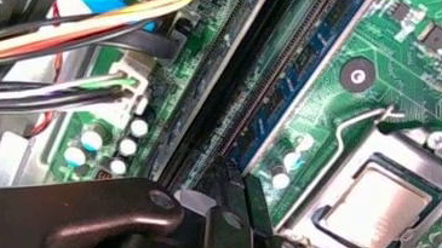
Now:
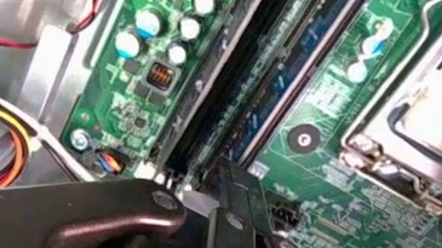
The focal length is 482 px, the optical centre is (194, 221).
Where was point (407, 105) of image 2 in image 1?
[328, 207]
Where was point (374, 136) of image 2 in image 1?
[301, 231]
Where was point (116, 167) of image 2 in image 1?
out of view
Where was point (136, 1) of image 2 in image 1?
[82, 118]
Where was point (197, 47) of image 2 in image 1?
[139, 154]
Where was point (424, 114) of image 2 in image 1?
[344, 214]
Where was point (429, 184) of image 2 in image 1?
out of view
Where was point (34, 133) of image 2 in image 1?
out of view
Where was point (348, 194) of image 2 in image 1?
out of view
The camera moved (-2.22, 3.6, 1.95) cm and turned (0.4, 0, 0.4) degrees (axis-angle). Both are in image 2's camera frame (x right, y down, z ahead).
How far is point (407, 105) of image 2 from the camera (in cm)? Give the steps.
In image 1: (328, 207)
Lens distortion: small
Corrected for the turn = (328, 207) rotated by (-0.4, 0, -0.4) degrees = (328, 209)
Parallax in y = 209 - 105 = 104 px
Pixels from centre = 209 - 221 = -12 px
Depth = (focal length * move down - pixels from centre * move ahead) / parallax = (482 * 3.6 - (-12) * 1.95) / 104 = (1735.2 - (-23.4)) / 104 = 1758.6 / 104 = 16.9 cm
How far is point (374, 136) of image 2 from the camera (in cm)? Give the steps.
In image 1: (301, 231)
Lens distortion: small
Corrected for the turn = (301, 231) rotated by (-0.4, 0, -0.4) degrees = (301, 234)
Parallax in y = 234 - 136 = 98 px
Pixels from centre = 234 - 221 = 13 px
Depth = (focal length * move down - pixels from centre * move ahead) / parallax = (482 * 3.6 - 13 * 1.95) / 98 = (1735.2 - 25.35) / 98 = 1709.85 / 98 = 17.4 cm
